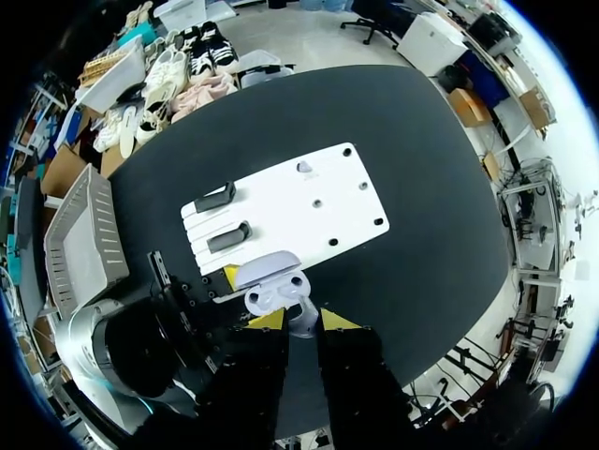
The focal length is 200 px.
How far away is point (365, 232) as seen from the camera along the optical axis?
0.293 metres

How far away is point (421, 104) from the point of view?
1.090 ft

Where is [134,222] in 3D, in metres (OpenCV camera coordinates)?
(-0.314, -0.024, 0.266)

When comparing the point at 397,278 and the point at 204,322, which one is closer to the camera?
the point at 204,322

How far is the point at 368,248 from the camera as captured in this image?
11.78 inches

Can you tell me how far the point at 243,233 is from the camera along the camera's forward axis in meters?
0.254

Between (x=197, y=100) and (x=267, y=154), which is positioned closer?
(x=267, y=154)

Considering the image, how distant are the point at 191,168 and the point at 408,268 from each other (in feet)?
1.343

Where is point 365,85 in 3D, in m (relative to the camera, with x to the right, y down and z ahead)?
(0.133, -0.321, 0.319)

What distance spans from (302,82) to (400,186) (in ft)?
0.910

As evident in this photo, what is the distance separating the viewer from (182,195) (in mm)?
277

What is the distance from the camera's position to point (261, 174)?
282 millimetres

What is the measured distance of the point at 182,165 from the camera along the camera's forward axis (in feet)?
0.918

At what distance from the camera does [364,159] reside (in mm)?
307

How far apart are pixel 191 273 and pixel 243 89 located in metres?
0.351

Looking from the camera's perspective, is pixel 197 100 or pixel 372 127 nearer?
pixel 372 127

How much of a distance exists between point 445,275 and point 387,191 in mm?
211
